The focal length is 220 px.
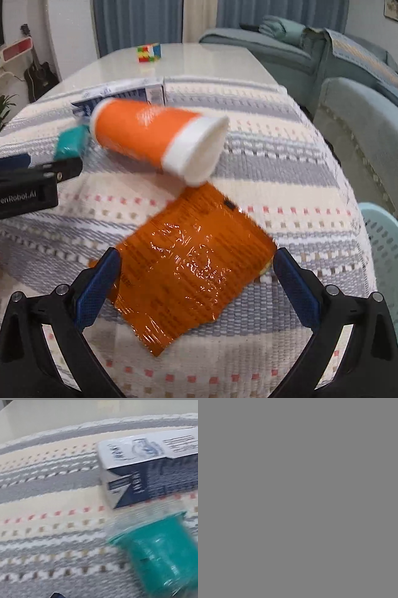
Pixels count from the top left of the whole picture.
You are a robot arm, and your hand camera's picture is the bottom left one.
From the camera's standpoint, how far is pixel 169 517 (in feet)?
0.438

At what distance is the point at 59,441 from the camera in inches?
11.85

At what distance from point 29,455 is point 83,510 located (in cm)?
14.8

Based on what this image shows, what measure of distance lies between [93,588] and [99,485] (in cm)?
10.1

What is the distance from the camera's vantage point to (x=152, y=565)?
0.367 ft

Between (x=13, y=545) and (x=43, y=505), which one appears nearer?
(x=13, y=545)

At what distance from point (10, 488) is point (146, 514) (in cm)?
15.7

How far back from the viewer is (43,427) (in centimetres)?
36.7

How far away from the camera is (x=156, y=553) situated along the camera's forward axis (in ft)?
0.378

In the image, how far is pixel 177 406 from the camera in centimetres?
35.5

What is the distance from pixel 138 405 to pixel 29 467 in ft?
0.752

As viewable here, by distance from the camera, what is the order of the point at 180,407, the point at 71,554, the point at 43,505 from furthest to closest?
the point at 180,407 > the point at 43,505 > the point at 71,554

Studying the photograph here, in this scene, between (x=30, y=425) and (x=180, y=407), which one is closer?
(x=180, y=407)

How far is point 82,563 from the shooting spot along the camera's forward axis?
0.148 m

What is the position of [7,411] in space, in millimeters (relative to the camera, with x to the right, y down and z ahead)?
(-276, -254, 560)

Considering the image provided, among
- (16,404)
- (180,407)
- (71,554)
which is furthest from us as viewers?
(16,404)

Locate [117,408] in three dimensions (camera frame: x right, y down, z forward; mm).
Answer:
(25, -166, 377)

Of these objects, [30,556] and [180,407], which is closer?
[30,556]

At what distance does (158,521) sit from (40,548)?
0.305ft

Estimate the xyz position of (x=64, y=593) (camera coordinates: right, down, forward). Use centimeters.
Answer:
(-2.5, 6.0, 13.4)

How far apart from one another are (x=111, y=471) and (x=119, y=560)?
6.3cm

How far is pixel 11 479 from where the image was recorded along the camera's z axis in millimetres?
251

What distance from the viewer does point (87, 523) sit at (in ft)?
0.571
